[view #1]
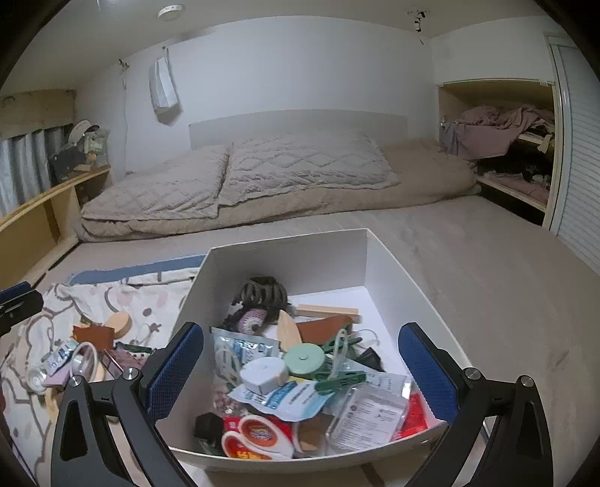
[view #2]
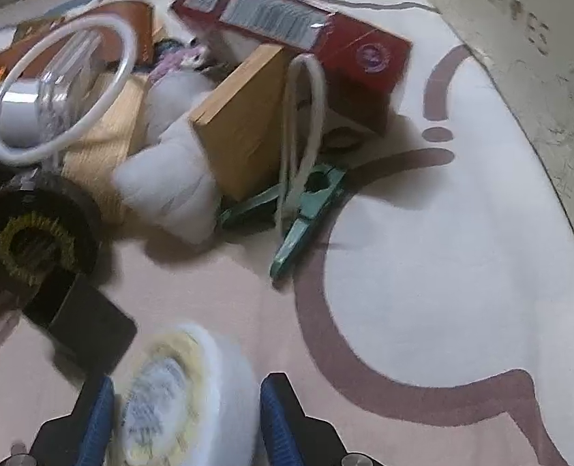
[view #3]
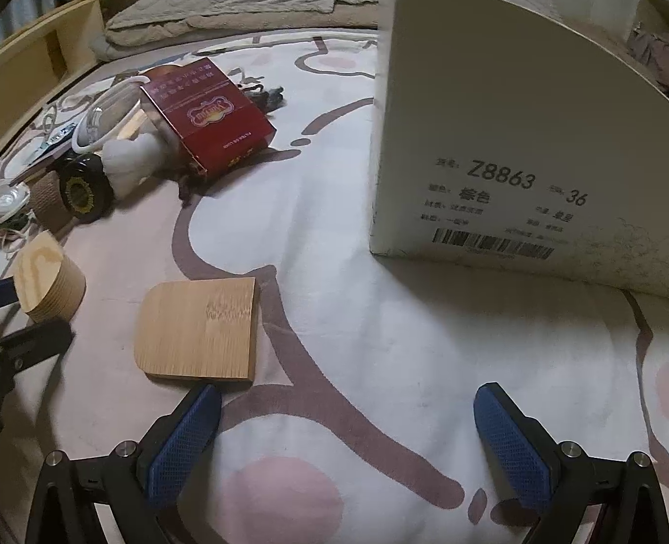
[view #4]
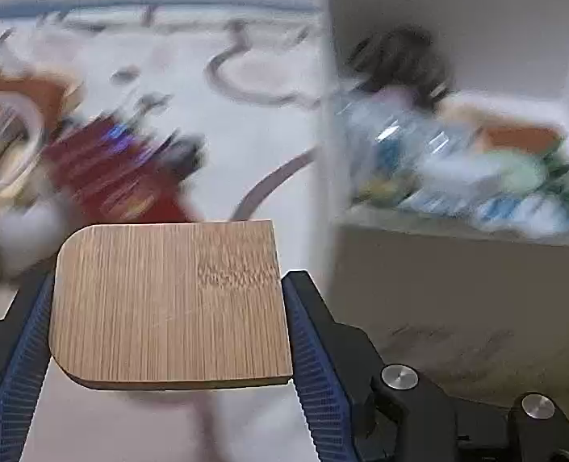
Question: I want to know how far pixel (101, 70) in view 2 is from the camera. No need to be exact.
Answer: 0.18 m

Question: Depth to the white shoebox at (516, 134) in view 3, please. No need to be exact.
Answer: 0.08 m

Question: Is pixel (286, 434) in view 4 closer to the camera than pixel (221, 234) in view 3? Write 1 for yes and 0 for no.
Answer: 0

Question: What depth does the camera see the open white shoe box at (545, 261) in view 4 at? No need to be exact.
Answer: 0.16 m

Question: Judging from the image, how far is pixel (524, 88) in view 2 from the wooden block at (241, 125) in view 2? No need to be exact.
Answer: 0.13 m

